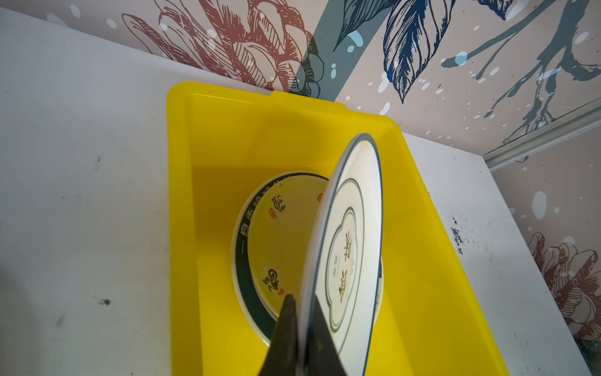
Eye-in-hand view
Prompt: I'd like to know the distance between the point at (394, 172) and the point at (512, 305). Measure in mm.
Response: roughly 379 mm

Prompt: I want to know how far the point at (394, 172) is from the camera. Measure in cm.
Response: roughly 25.4 cm

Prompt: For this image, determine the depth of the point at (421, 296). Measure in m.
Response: roughly 0.229 m

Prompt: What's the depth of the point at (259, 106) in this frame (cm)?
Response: roughly 17.9 cm

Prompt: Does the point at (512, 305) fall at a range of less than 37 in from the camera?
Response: yes

